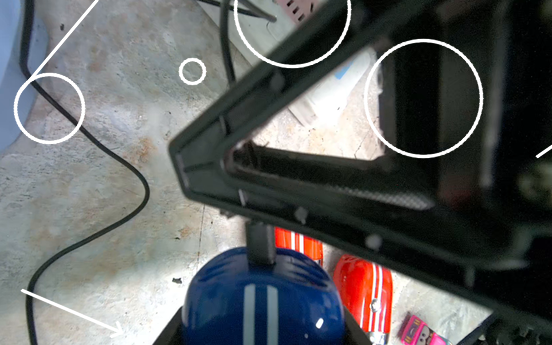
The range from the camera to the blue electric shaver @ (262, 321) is 6.3 cm.
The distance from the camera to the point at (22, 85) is 11.6 cm.
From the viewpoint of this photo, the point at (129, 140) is 15.1 cm away.
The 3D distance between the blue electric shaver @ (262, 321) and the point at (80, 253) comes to 14.1 cm.
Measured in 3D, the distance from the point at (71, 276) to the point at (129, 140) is 8.9 cm.
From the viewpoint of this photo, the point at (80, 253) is 13.4 cm away.
